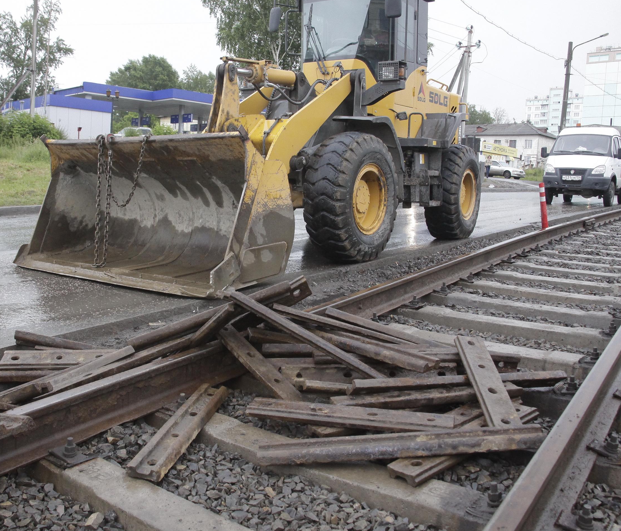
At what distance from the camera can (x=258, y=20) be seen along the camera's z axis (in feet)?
112

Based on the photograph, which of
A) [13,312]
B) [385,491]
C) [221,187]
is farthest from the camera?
[221,187]

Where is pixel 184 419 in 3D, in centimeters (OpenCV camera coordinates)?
(-57, 69, 268)

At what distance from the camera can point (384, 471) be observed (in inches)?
89.3

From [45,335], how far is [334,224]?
314cm

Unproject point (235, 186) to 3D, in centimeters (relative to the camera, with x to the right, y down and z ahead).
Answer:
(-70, -74, 550)

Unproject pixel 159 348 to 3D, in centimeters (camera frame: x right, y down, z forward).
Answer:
(-79, 44, 310)

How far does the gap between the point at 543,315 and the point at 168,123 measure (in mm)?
56539

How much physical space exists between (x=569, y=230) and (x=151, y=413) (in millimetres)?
8813

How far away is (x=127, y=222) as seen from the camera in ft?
20.8

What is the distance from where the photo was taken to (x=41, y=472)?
7.58 ft

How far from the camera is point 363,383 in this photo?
109 inches

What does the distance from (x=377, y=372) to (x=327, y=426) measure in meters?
0.55

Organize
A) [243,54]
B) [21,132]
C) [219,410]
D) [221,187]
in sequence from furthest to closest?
[243,54], [21,132], [221,187], [219,410]

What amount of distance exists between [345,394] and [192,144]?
3.24 m

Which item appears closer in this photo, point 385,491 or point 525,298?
point 385,491

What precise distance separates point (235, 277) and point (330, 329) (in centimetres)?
149

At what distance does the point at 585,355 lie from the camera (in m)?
3.56

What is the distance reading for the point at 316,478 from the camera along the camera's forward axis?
7.49ft

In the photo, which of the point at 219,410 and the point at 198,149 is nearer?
the point at 219,410

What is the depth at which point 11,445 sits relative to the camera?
2.29 meters

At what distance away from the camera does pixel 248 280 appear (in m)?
4.97

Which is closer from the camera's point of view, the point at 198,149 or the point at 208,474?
the point at 208,474
